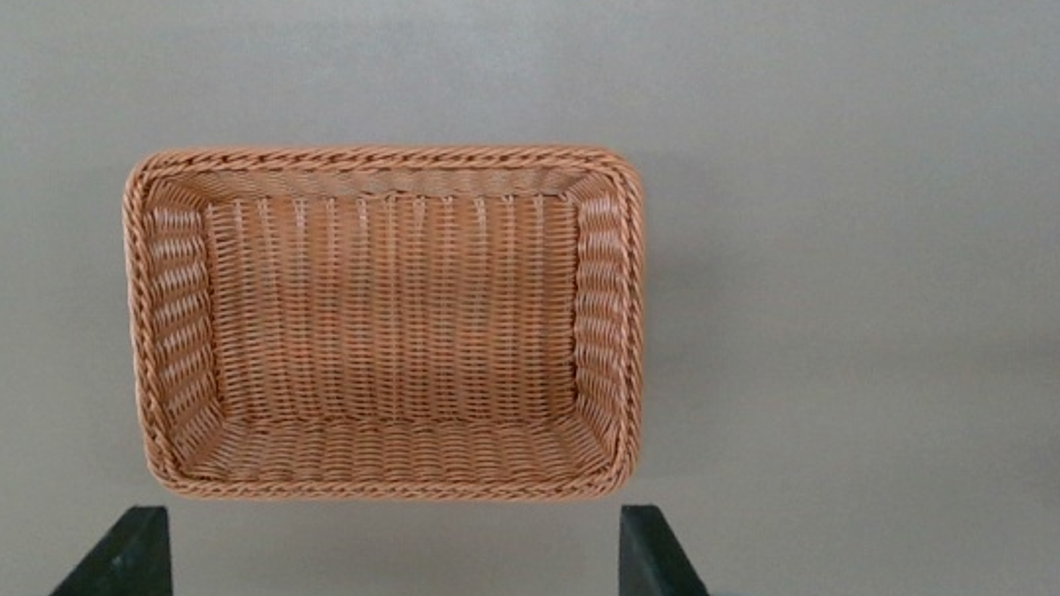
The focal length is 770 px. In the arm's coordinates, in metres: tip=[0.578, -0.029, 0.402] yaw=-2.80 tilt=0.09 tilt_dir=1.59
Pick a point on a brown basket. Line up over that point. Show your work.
Brown basket: at (384, 323)
Where the gripper would land: (445, 228)
Gap right in the image ≈ -0.046 m
Gap up in the image ≈ -0.071 m
Image right, in the arm's axes = (cos(yaw), sin(yaw)) = (cos(-2.80), sin(-2.80)) = (-0.942, -0.335)
Image up, in the arm's axes = (-sin(yaw), cos(yaw)) = (0.335, -0.942)
Move = gap right × image right + gap up × image up = -0.046 × (-0.942, -0.335) + (-0.071) × (0.335, -0.942) = (0.020, 0.082) m
Goal = tip + move = (0.578, -0.029) + (0.020, 0.082) = (0.598, 0.053) m
Length of the move = √(0.020² + 0.082²) = 0.084 m
Lined up before the move (within 0.02 m)? 0.084 ≥ 0.02, so no
